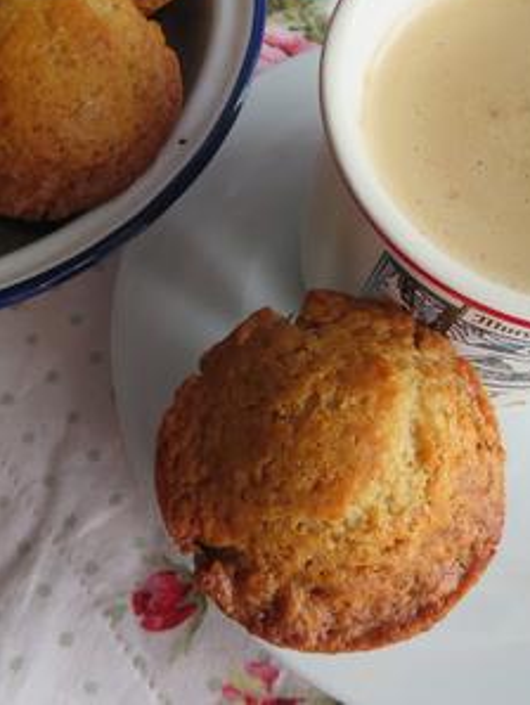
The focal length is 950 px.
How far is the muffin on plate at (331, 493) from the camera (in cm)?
17.8
